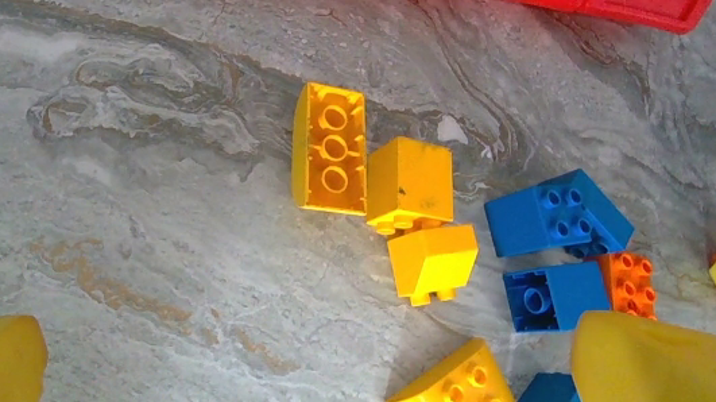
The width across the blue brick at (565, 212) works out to 0.039 metres.
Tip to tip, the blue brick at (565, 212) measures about 0.074 metres.
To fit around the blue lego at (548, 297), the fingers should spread 0.031 metres.
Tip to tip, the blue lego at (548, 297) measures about 0.049 metres.
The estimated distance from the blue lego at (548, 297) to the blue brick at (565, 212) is 0.045 metres.
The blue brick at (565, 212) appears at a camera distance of 0.278 metres.
